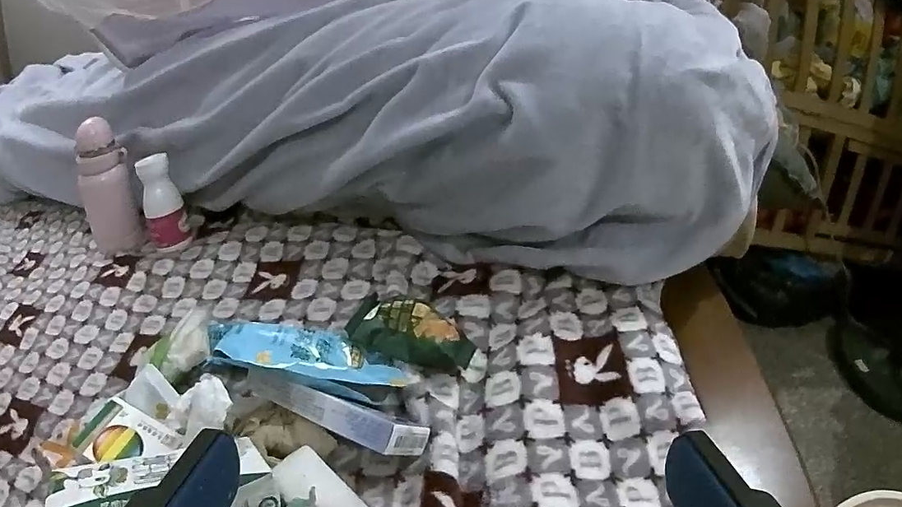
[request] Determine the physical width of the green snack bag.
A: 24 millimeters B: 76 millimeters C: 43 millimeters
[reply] C
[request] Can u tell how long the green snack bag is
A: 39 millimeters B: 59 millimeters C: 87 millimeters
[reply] C
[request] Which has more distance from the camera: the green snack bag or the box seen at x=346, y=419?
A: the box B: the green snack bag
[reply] B
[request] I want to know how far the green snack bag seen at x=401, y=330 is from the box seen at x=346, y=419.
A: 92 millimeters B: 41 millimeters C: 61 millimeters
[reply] A
